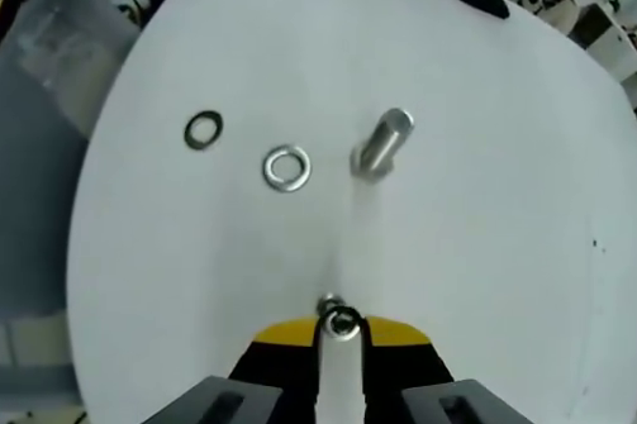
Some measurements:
Input: If the small washer @ column 199, row 144 must leave the photo by the nearest side, which way does it travel, right or left?
Output: left
Input: Which side of centre would the small washer @ column 199, row 144 appear on in a copy of this photo wrongly mirrored left-to-right once, left or right?
Output: right
